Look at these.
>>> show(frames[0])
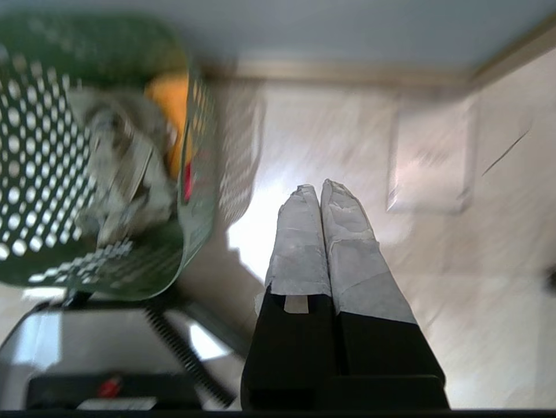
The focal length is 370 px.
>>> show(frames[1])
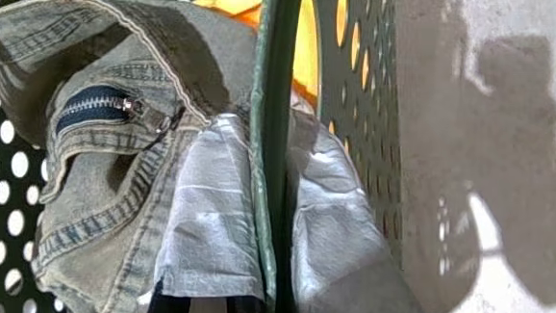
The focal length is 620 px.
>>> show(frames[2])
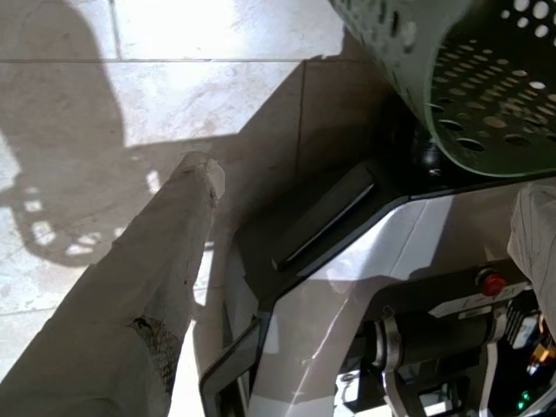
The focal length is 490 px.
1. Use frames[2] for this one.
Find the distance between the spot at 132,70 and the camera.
583mm.
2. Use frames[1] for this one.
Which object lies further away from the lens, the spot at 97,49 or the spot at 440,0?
The spot at 440,0.
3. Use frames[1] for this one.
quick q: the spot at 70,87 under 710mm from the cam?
Yes.
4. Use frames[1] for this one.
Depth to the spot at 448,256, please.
779mm.
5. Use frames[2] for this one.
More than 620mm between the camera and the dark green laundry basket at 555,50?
No.
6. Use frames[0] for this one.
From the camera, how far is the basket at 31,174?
615mm.
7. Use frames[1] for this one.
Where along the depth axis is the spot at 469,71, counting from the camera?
785mm.
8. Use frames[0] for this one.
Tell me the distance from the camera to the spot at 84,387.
569mm.
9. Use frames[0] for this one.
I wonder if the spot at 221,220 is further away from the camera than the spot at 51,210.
Yes.
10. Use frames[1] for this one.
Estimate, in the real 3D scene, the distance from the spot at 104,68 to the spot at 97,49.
11mm.
